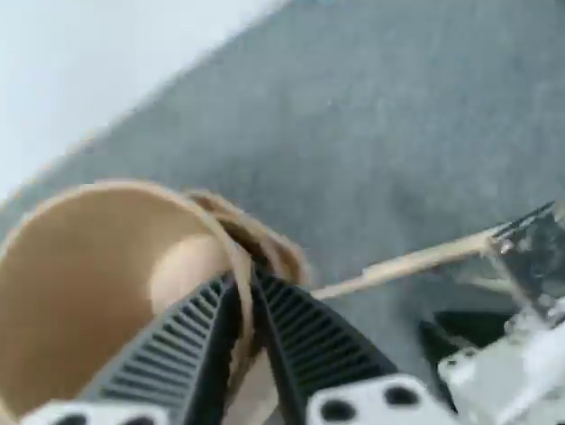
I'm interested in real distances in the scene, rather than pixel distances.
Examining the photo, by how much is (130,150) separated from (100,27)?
0.103 meters

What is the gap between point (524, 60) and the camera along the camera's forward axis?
35.6 cm

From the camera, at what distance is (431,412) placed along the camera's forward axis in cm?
7.1

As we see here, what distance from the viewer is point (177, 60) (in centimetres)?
40.8

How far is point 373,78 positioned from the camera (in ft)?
1.194

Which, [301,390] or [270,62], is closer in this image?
[301,390]

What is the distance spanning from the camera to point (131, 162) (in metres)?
0.357

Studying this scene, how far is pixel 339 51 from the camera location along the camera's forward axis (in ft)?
1.236

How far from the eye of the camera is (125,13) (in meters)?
0.348

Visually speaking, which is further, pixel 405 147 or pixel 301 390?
pixel 405 147

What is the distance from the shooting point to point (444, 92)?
35.2 centimetres

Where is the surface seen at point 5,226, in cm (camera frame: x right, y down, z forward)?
(-24.4, 1.2, 35.7)

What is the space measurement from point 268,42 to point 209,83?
2.71 inches

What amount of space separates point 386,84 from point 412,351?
222mm

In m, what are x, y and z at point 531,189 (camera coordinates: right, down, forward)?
(0.191, -0.017, 0.315)

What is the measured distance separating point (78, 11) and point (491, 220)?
0.361m

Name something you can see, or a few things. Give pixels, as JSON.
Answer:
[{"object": "cup", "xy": [93, 268]}]
